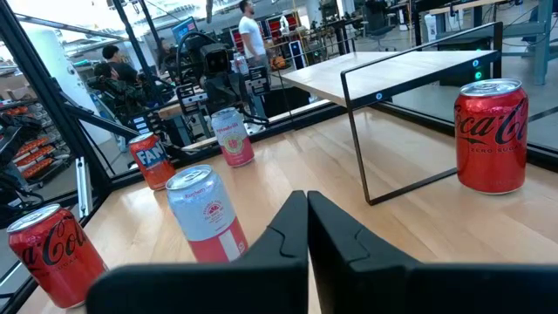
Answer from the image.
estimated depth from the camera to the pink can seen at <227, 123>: 59 cm.
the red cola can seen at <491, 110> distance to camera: 28 cm.
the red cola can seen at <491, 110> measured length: 13 cm.
